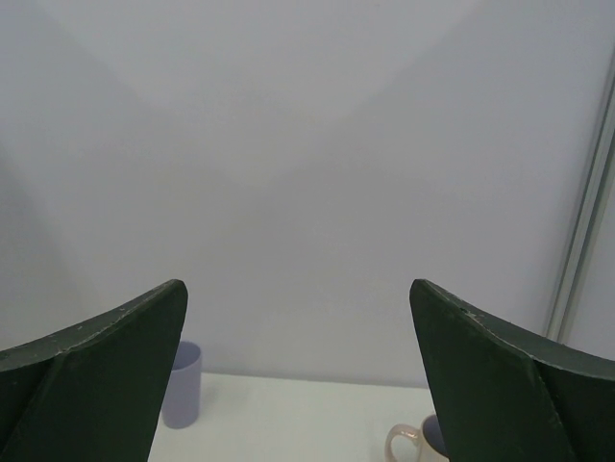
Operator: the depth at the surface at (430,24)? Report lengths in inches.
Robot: Approx. 23.0 inches
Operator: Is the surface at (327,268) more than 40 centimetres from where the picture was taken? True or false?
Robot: True
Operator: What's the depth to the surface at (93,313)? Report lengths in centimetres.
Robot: Approx. 76.4 centimetres
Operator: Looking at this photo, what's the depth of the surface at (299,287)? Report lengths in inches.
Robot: Approx. 28.4 inches
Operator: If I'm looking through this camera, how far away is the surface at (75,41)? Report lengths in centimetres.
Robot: Approx. 62.0 centimetres
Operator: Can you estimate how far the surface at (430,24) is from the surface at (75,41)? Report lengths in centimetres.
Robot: Approx. 58.0 centimetres
